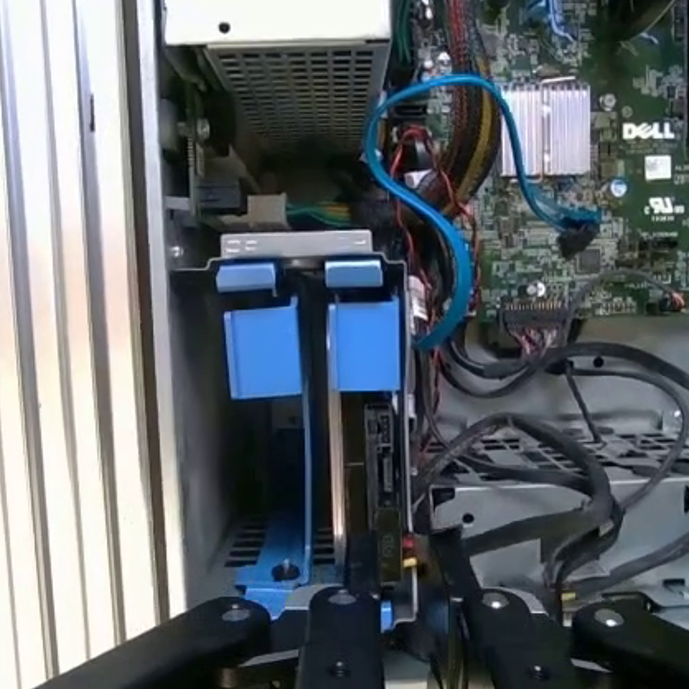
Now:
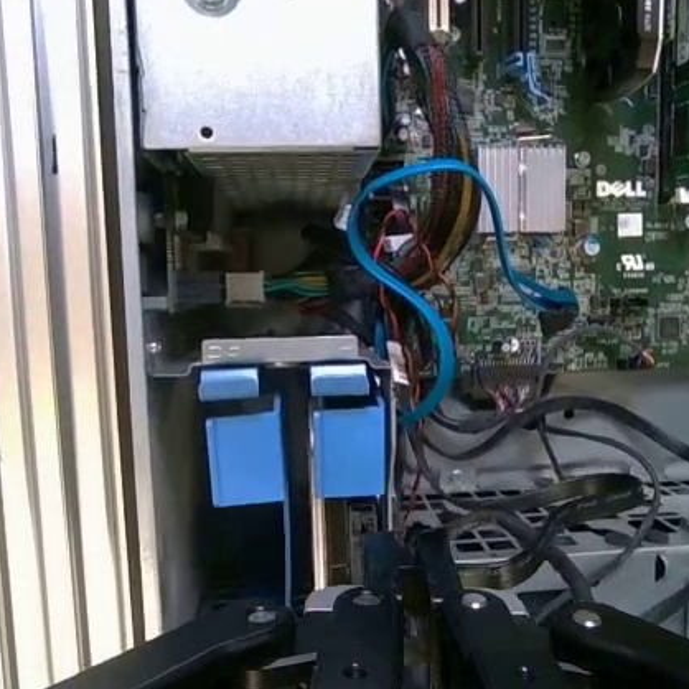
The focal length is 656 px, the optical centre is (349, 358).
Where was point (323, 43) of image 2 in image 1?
out of view
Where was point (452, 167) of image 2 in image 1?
[470, 80]
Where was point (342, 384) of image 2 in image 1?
[355, 275]
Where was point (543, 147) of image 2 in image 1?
[566, 89]
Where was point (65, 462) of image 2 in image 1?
[99, 407]
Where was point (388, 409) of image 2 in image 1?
[402, 305]
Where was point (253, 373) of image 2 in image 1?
[269, 267]
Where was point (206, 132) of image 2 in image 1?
[224, 28]
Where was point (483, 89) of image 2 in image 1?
[506, 34]
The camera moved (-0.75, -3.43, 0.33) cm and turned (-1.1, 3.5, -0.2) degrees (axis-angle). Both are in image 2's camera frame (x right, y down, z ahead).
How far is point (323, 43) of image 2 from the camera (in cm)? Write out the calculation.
Same point in image 1: out of view, so can't triangulate
Estimated depth ≈ 16.9 cm
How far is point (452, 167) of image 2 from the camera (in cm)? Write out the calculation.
Same point in image 1: (470, 80)
Lens distortion: small
Corrected for the turn = (470, 80) rotated by (1.1, -3.5, 0.2) degrees = (431, 68)
Parallax in y = 68 - 167 = -99 px
Pixels from centre = 68 - 358 = -290 px
Depth = (focal length * move down - pixels from centre * move ahead) / parallax = (656 * (-3.43) - (-290) * 0.33) / (-99) = (-2250.08 - (-95.7)) / (-99) = -2154.38 / (-99) = 21.8 cm
